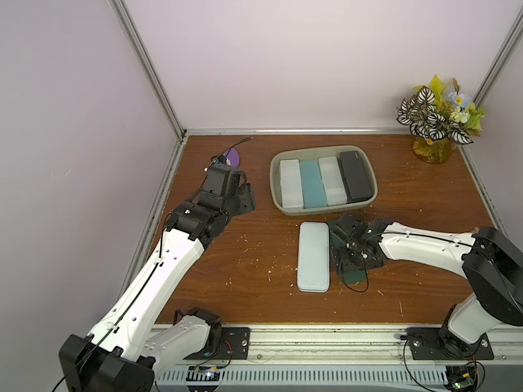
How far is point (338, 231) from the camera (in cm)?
71.7
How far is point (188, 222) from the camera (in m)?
0.51
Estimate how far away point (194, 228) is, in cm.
50.6
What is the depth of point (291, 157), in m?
1.09
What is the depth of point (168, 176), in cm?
116.1
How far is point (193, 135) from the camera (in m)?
1.24
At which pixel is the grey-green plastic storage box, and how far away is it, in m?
(331, 178), 1.056 m
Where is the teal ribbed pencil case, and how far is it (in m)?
(313, 189), 1.035 m
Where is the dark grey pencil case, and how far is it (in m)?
(357, 185), 1.010 m
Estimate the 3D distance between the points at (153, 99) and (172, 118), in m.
0.10
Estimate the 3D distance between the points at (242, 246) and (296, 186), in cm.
25.8
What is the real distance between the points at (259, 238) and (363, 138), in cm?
58.2
